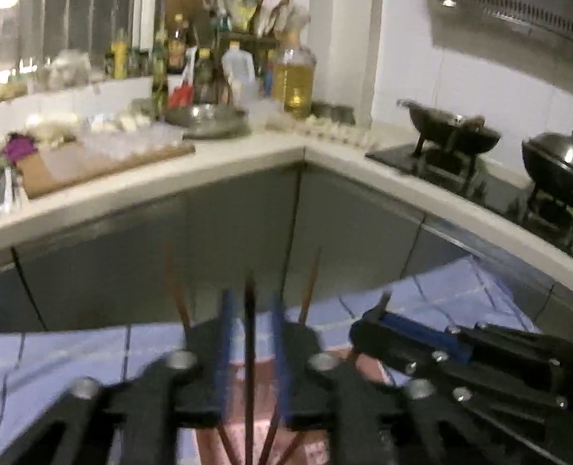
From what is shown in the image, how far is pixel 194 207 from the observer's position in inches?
25.32

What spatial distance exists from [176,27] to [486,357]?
49.10 inches

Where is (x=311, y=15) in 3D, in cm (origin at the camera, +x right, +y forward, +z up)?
(11.7, 96.2, 81.2)

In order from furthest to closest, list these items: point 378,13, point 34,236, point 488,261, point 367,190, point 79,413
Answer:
1. point 378,13
2. point 367,190
3. point 488,261
4. point 34,236
5. point 79,413

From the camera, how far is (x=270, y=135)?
880 millimetres

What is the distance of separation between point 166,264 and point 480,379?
0.646 meters

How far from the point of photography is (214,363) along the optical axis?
0.081m

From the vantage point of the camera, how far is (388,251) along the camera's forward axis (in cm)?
77.7

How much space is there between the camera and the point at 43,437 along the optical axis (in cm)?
4.3

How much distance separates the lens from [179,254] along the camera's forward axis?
664mm

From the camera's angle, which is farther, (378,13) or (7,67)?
(378,13)

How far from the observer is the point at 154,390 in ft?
0.215

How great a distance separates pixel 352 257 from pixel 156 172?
0.564 meters

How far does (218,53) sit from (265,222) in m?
0.603

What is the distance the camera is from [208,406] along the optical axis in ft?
0.220

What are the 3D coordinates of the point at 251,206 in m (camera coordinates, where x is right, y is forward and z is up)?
(-0.089, 0.785, 0.067)

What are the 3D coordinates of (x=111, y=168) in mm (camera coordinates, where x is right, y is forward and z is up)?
(-336, 525, 126)

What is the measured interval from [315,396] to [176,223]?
60.2 cm

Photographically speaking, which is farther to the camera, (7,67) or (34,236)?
(7,67)

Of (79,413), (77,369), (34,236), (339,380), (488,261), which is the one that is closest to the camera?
(79,413)

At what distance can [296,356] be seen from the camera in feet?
0.276

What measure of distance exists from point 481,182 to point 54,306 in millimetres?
1102

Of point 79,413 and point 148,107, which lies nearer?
point 79,413
